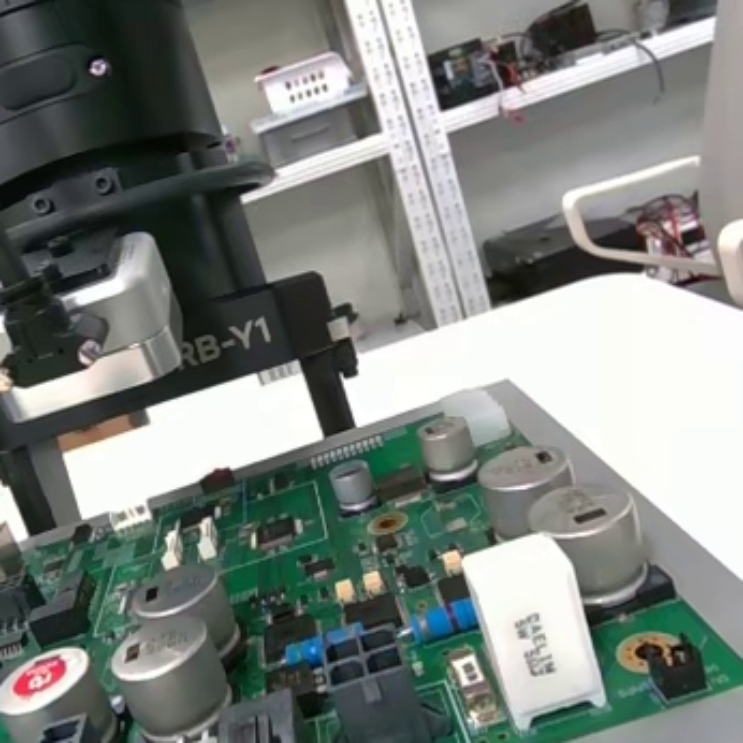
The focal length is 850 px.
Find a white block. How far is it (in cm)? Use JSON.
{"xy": [529, 621], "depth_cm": 12.8}
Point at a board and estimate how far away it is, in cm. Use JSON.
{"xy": [421, 600], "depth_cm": 17.7}
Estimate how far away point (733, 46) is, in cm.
137.4
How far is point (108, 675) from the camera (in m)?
0.19
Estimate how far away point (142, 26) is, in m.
0.27
